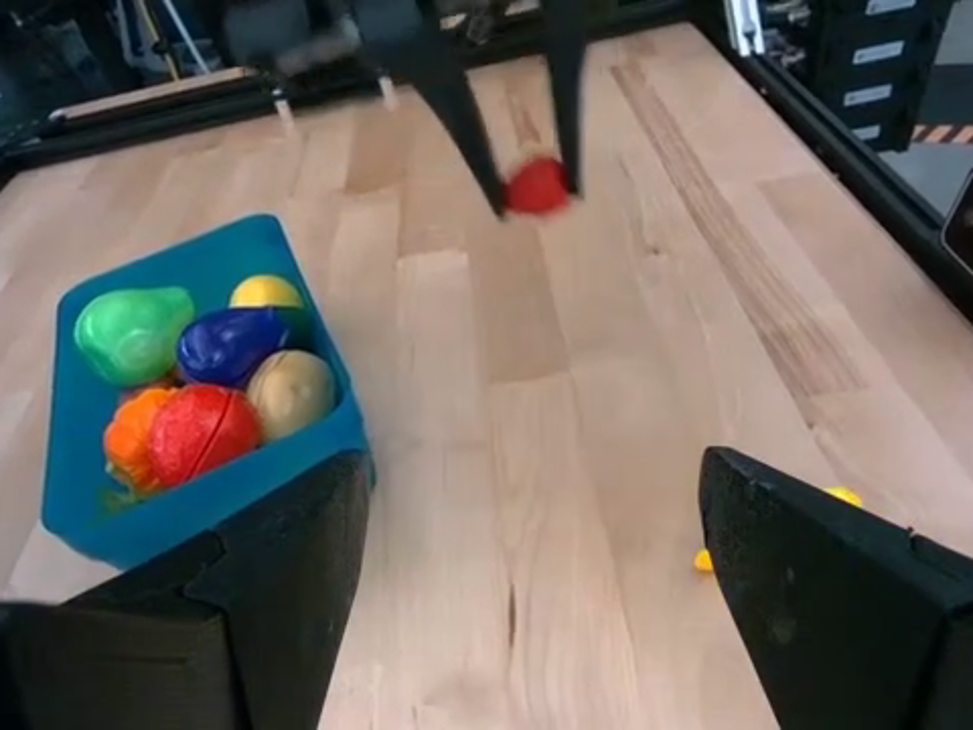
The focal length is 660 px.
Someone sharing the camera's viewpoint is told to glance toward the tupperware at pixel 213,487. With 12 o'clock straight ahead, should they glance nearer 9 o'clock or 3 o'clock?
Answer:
9 o'clock
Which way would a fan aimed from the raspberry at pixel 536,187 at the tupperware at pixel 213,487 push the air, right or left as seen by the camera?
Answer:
left
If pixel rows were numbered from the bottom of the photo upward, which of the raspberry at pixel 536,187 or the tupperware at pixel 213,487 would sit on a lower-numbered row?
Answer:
the tupperware
